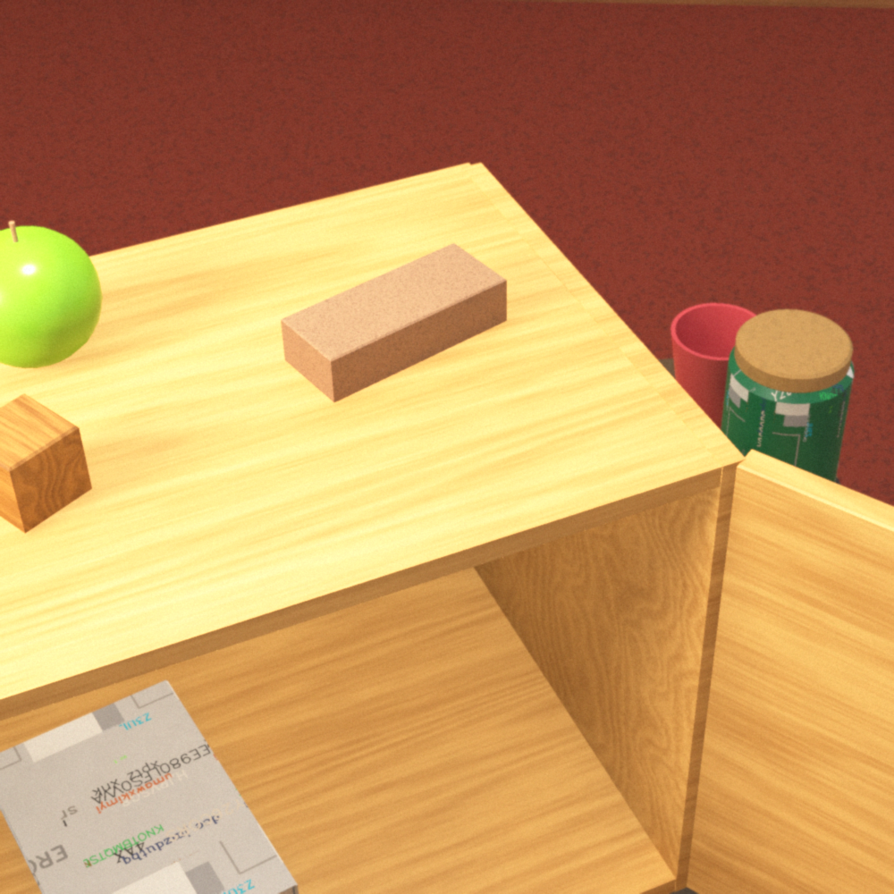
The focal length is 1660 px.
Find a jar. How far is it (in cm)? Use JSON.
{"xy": [789, 390], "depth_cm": 107.9}
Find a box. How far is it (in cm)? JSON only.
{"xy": [393, 321], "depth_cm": 77.0}
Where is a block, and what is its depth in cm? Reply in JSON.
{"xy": [38, 463], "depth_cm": 69.0}
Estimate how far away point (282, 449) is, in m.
0.741
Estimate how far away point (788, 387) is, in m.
1.078
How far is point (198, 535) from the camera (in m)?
0.700
